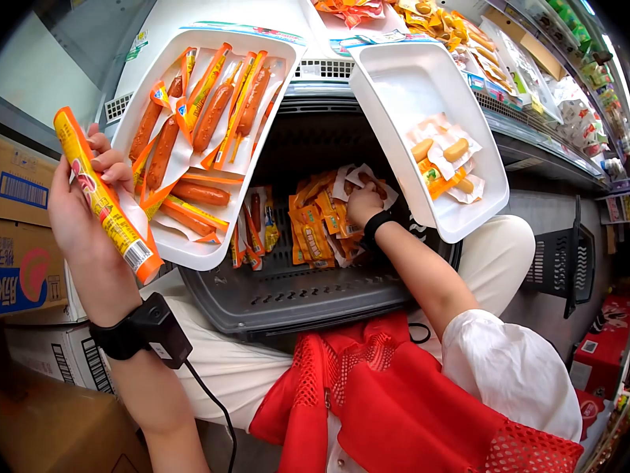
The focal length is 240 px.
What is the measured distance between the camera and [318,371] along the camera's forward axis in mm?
289

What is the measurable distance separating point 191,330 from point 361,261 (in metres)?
0.488

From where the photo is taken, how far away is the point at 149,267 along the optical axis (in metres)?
0.123

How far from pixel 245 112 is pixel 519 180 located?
1542 millimetres

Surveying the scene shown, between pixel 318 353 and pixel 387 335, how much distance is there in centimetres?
11.6

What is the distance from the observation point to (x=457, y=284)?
0.897 feet

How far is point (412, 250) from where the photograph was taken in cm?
33.8

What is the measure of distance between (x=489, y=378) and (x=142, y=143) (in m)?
0.454

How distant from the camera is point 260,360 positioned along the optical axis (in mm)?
329

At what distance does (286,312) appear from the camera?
354 mm

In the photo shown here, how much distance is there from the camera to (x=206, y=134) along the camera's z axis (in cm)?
28.1

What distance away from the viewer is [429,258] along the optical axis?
0.316 metres

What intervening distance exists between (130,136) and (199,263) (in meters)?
0.218

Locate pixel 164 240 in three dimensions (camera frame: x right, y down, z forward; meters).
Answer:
(-0.213, 0.002, 0.296)

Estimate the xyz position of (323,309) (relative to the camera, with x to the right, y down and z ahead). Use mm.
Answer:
(13, 111, 357)

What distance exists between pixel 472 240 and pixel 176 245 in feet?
1.603

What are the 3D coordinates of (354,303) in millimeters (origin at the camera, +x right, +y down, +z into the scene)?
(63, 104, 366)

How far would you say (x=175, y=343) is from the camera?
0.153 m
